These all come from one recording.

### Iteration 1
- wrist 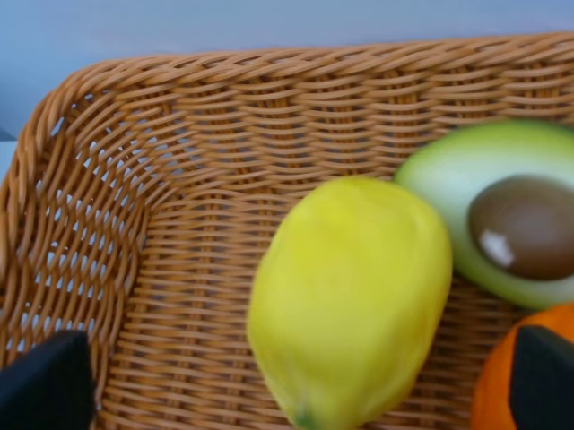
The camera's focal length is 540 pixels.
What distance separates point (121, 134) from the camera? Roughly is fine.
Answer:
23cm
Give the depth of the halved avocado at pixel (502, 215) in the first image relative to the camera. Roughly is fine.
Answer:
17cm
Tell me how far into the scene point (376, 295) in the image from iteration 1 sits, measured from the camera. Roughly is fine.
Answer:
15cm

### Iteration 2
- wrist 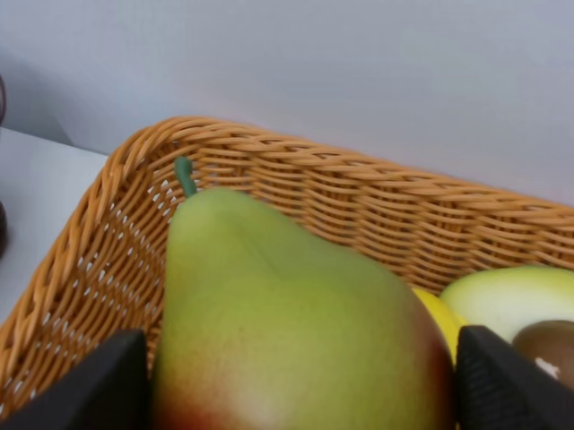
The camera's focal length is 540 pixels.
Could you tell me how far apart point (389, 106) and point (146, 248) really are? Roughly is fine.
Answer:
12cm
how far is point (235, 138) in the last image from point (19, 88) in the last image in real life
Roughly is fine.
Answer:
13cm
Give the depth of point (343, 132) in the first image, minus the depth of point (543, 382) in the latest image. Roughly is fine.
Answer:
13cm
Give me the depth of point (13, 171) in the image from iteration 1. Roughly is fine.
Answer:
21cm
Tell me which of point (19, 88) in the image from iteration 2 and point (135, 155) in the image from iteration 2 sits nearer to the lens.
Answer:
point (135, 155) in the image from iteration 2
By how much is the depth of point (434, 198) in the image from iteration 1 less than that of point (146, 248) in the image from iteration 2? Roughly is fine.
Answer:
6cm
